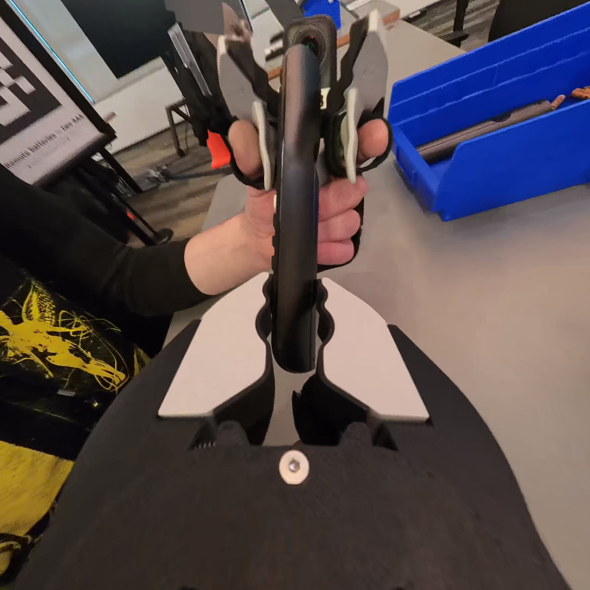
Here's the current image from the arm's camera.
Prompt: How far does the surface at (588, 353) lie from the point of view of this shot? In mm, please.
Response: Around 190 millimetres.

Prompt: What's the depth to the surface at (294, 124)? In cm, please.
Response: Around 12 centimetres.

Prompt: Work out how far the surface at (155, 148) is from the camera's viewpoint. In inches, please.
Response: Around 160 inches.

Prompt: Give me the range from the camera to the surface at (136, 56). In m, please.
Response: Around 2.79 metres.

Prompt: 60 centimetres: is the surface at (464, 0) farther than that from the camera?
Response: Yes.

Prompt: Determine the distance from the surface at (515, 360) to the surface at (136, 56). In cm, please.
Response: Around 425 centimetres.

